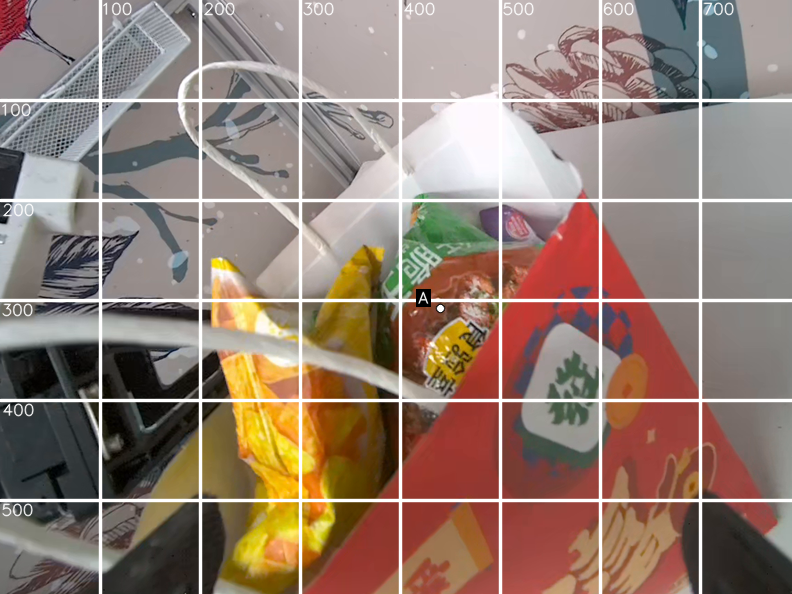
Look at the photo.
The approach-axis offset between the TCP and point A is 2.9 in.
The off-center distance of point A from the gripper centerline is 0.1 in left.
